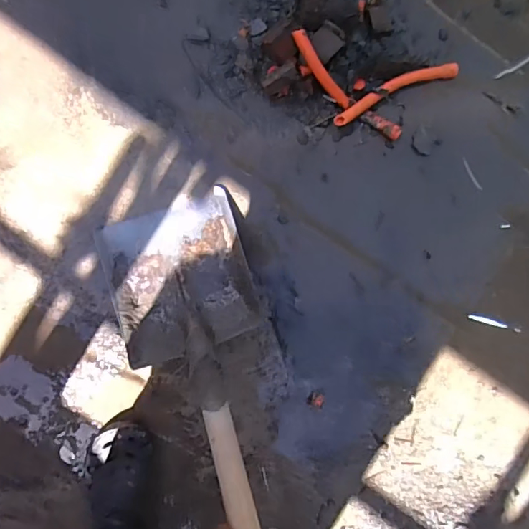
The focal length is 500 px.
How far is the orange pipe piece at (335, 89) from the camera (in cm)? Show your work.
Edges: (292, 34), (395, 140)
Real size ~ 26.2 cm
Apparent size = sqrt((395 - 292)**2 + (140 - 34)**2) = 148 px
Depth = focal length * real size / apparent size = 500 * 26.2 / 148 = 88.5 cm
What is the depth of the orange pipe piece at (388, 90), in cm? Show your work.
Edges: (333, 121), (458, 66)
Real size ~ 24.4 cm
Apparent size = sqrt((458 - 333)**2 + (121 - 66)**2) = 137 px
Depth = focal length * real size / apparent size = 500 * 24.4 / 137 = 89.1 cm
